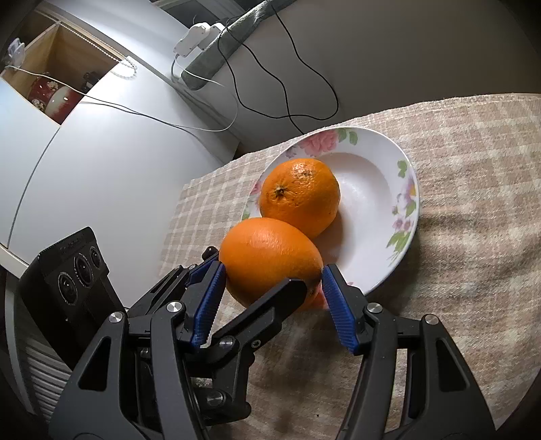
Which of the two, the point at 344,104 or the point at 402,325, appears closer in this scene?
the point at 402,325

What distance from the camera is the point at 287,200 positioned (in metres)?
0.158

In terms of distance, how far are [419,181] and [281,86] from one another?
1.452 feet

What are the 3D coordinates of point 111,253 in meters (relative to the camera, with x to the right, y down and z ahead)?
(-0.367, 0.090, 0.368)

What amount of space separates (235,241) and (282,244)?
1.16 inches

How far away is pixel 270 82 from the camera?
45.1cm

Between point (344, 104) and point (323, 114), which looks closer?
point (344, 104)

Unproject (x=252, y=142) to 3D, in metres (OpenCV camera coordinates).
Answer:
(-0.069, -0.251, 0.700)

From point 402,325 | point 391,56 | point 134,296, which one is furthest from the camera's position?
point 134,296

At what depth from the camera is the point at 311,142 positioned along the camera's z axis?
21.7 cm

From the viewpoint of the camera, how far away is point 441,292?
0.103 metres

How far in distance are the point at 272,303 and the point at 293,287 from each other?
1.4 cm

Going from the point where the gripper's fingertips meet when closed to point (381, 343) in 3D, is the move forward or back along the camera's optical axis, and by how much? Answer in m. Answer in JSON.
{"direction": "back", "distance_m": 0.073}

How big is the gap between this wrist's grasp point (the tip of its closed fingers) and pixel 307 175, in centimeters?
7.7

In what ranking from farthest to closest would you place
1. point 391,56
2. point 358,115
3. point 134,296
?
point 358,115 > point 134,296 > point 391,56

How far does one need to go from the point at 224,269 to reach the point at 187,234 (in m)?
0.293

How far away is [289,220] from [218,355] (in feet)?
0.355

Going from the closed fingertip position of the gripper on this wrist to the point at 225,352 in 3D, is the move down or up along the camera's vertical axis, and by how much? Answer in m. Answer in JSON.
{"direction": "down", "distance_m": 0.022}

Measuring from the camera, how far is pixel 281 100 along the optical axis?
501 mm

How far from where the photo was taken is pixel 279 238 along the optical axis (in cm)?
11.9

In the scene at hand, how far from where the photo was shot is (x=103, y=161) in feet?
1.198

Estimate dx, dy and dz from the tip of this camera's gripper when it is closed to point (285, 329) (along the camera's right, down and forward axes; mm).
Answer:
(11, 69, 42)

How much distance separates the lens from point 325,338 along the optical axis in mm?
145

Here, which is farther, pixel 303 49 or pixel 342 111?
pixel 342 111

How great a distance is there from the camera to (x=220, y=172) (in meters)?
0.395

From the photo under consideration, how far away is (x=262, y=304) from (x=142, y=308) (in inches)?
4.57

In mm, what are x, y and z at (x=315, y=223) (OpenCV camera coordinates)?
(34, 7, 158)
